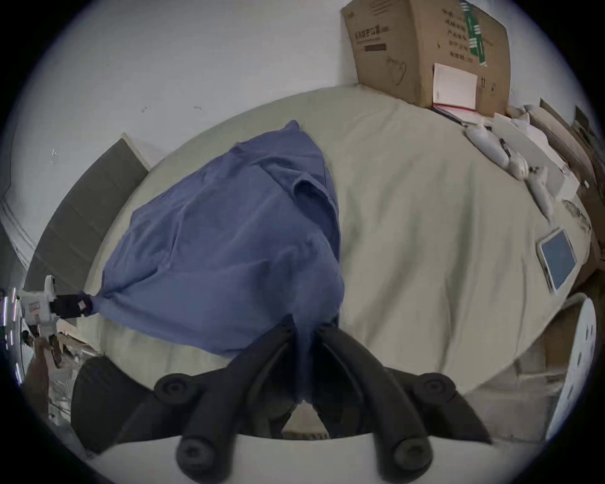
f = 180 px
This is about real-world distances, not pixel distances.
| measured distance the spot at (403,353) to the spot at (420,274) | 7.0 cm. |
| the spot at (403,353) vs the spot at (180,127) farther | The spot at (180,127). |
| depth at the spot at (345,126) | 33.5 cm. |
| estimated depth of the spot at (408,289) | 13.3 cm. |
| line length the spot at (195,116) to the spot at (180,127) | 13.2 cm. |
| the spot at (243,198) z distance from camera | 24.9 cm. |
| distance camera to the spot at (195,116) | 77.8 cm. |
